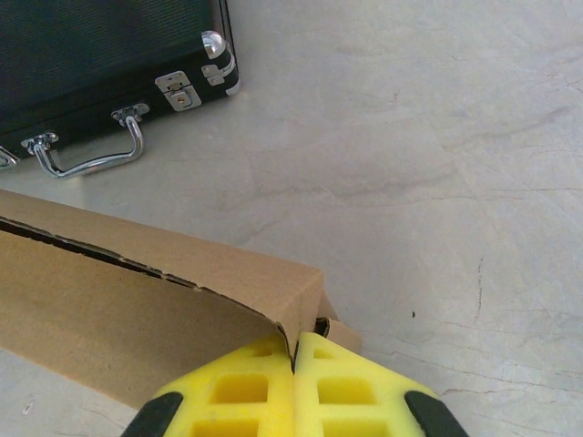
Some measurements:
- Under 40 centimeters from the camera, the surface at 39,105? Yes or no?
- yes
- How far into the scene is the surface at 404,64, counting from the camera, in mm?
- 317 millimeters
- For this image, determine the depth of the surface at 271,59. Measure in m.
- 0.355 meters
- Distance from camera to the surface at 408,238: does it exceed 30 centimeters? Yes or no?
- no
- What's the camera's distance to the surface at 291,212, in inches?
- 11.0 inches
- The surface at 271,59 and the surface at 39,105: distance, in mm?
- 213 millimeters
